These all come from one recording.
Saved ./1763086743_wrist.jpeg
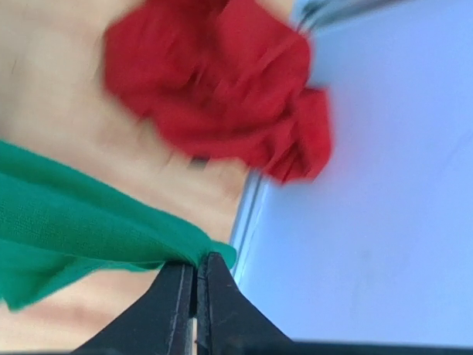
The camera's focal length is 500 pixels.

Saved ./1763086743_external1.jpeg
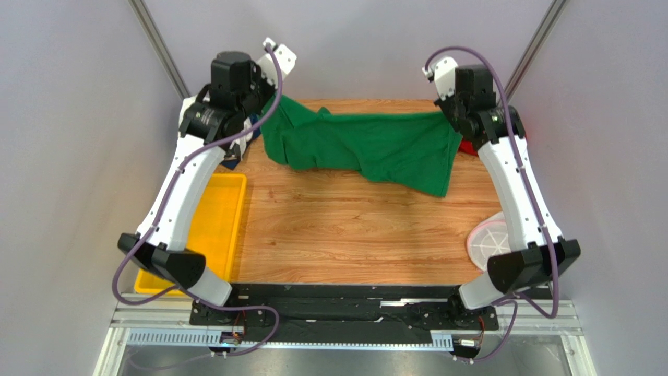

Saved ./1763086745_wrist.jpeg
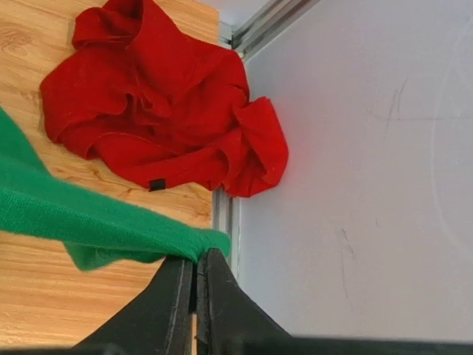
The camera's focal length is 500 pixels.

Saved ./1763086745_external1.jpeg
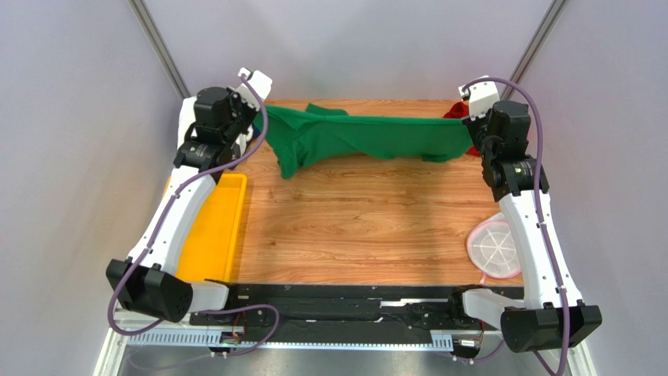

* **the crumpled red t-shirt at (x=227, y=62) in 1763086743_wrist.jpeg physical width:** 174 mm
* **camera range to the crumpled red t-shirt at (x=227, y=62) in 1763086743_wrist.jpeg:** 469 mm
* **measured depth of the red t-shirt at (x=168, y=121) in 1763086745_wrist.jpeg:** 509 mm
